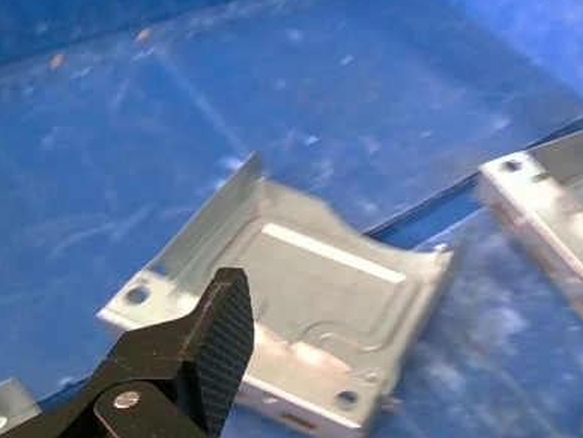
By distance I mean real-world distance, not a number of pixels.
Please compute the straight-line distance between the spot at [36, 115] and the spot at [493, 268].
Around 26.5 centimetres.

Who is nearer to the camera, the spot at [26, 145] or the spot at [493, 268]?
The spot at [493, 268].

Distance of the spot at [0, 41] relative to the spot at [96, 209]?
Around 13.6 centimetres.

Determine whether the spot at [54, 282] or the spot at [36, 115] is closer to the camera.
The spot at [54, 282].

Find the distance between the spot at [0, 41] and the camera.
Around 41.1 centimetres.

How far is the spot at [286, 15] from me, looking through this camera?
Around 46.0 centimetres.

